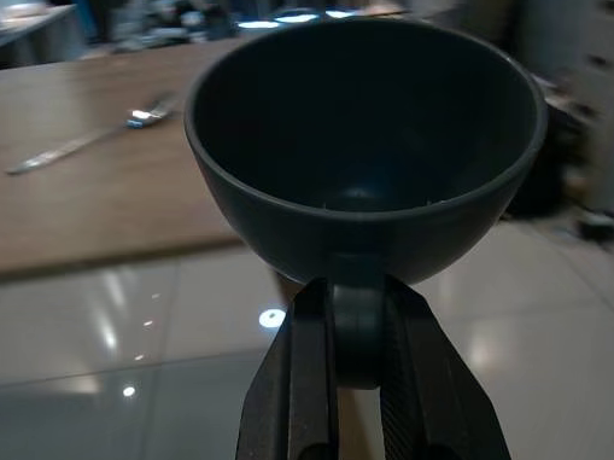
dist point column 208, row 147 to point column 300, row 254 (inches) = 1.6
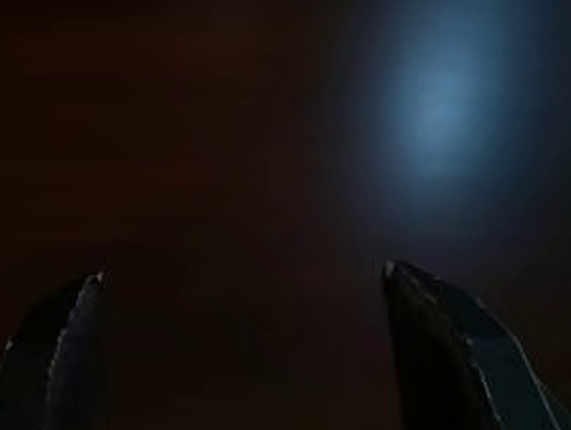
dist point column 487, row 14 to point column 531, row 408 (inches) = 13.1
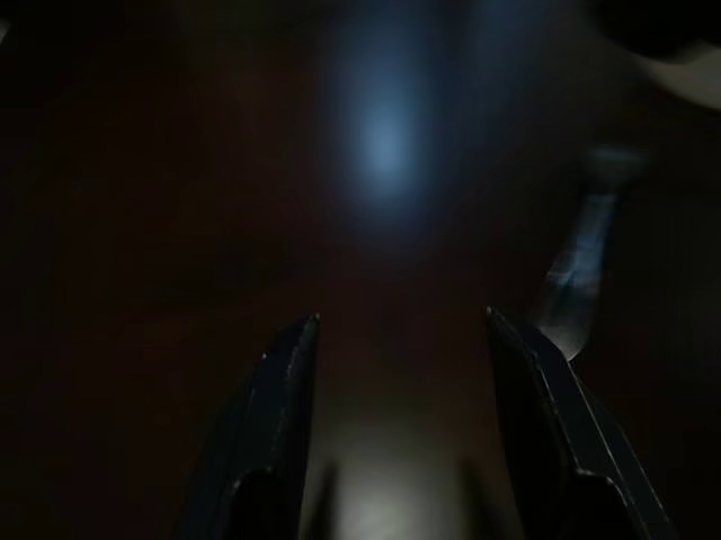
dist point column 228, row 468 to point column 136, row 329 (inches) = 5.6
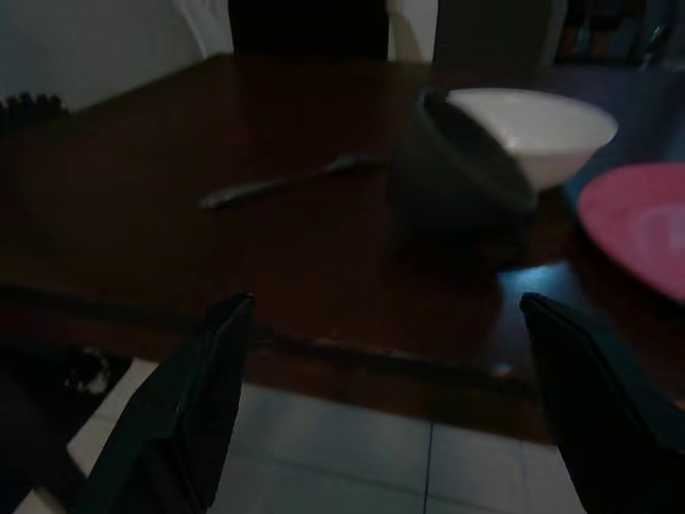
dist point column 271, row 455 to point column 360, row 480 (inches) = 7.0
